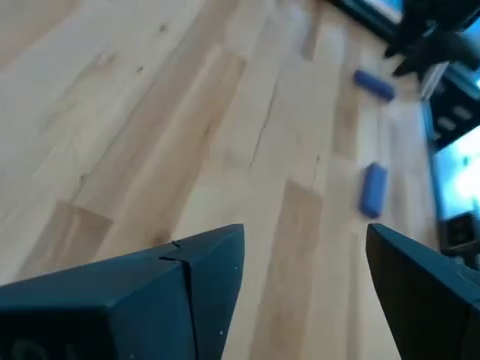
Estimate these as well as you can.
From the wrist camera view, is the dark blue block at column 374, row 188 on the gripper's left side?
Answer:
no
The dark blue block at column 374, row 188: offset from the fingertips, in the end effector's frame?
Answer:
10.8 centimeters to the right, then 8.4 centimeters down, then 27.1 centimeters forward
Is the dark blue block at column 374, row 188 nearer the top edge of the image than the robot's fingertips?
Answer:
yes
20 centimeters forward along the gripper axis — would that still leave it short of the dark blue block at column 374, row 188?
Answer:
yes
